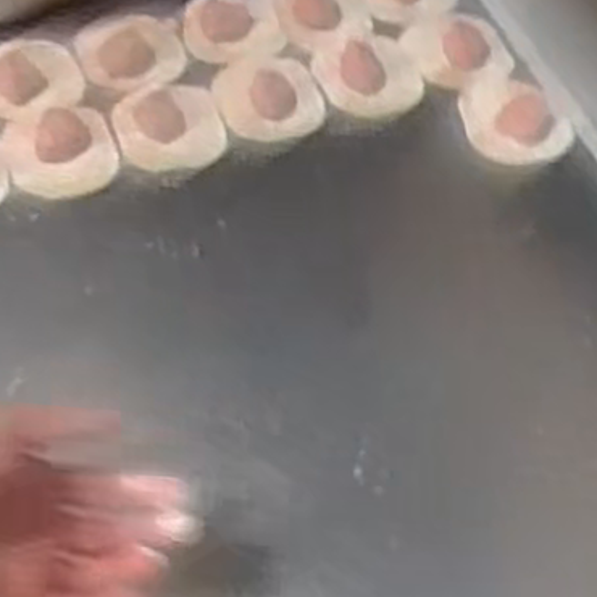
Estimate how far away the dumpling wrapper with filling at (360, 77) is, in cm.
91.2
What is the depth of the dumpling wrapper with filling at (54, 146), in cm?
84.9
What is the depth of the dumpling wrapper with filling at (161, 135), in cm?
87.0
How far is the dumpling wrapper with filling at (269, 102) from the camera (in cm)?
89.4
